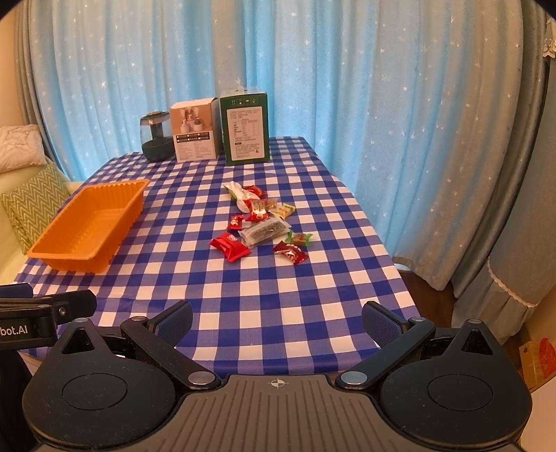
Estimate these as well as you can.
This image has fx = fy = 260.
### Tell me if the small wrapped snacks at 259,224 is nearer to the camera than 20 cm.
No.

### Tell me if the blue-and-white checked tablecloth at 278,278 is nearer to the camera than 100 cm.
Yes.

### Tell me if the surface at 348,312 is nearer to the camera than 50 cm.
Yes.

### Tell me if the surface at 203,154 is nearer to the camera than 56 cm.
No.

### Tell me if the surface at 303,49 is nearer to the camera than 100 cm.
Yes.

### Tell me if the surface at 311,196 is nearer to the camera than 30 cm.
No.

